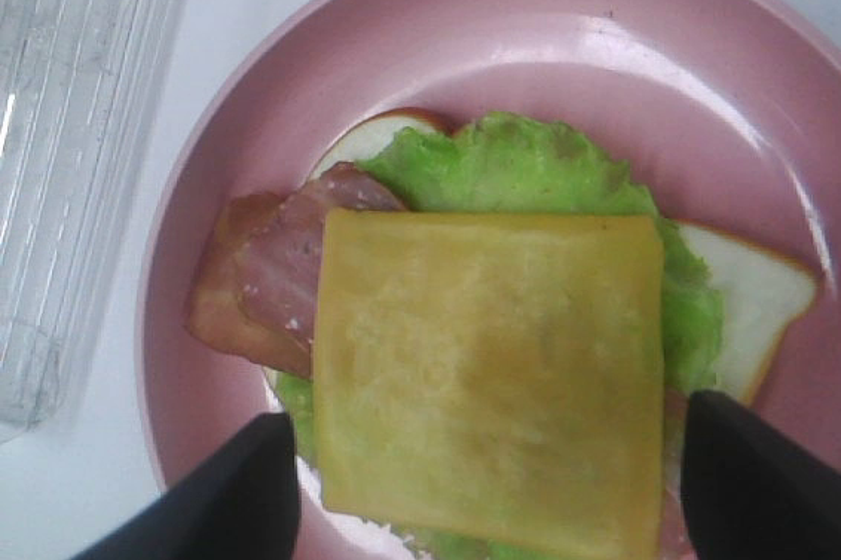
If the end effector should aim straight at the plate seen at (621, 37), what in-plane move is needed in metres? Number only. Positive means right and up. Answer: (+0.040, +0.058)
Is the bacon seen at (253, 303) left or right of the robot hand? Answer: left
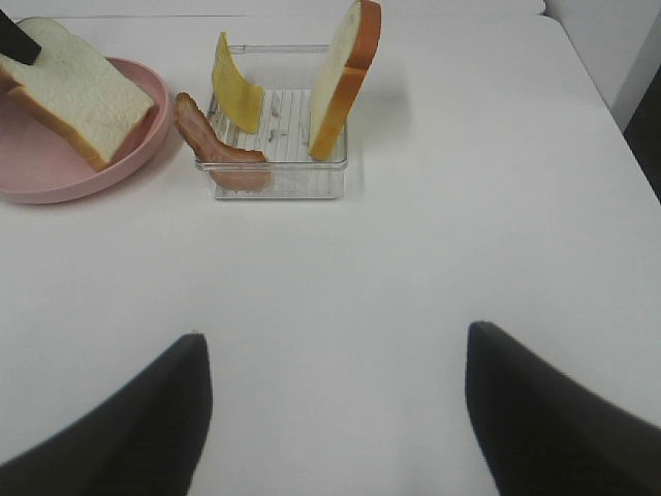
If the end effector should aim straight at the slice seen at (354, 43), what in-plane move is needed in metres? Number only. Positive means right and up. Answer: (+0.025, +0.063)
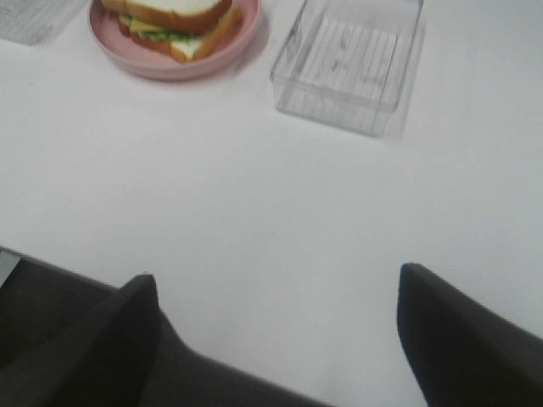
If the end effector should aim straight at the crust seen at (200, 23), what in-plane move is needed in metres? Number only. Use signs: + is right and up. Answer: (-0.070, +0.075)
